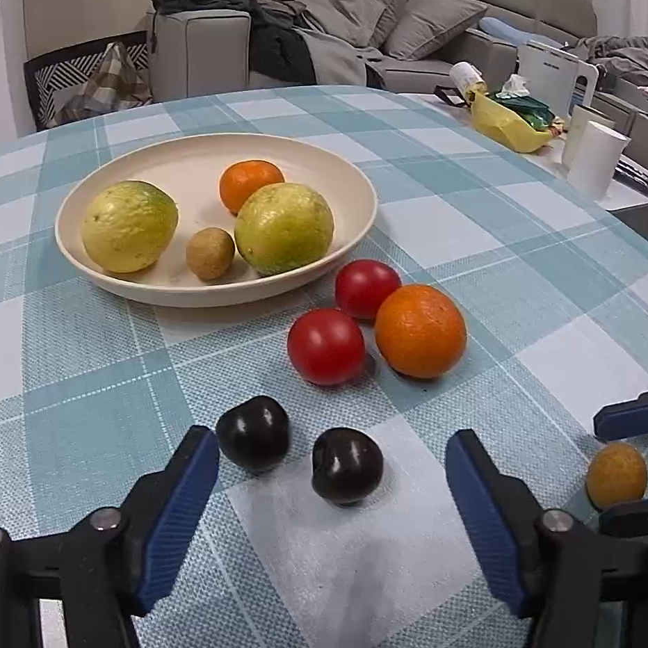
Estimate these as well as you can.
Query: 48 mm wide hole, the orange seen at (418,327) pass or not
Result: yes
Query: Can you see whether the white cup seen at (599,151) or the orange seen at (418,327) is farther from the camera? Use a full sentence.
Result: In this photo, of the white cup seen at (599,151) and the orange seen at (418,327), the more distant one is the white cup.
